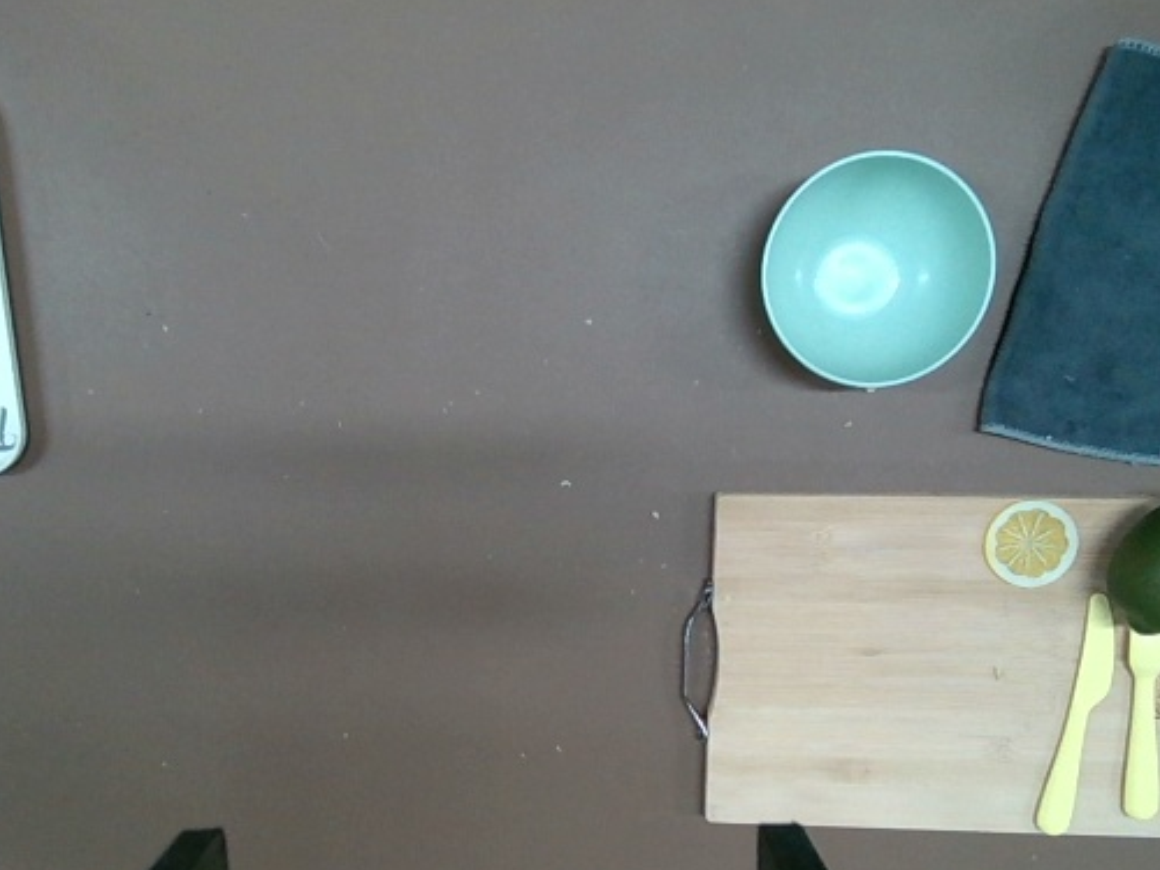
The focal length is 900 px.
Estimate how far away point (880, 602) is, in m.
0.594
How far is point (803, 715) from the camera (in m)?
0.614
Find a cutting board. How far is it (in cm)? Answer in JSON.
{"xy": [892, 683], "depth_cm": 60.4}
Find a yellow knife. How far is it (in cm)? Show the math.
Position in the image: (1098, 643)
Edge pixels: (1052, 834), (1108, 607)
Size in the image = sqrt((1108 - 1052)**2 + (834 - 607)**2) = 234 px
Physical size ~ 16.4 cm
Depth = focal length * physical size / size in the image = 900 * 16.4 / 234 = 63.1 cm
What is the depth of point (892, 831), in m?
0.631
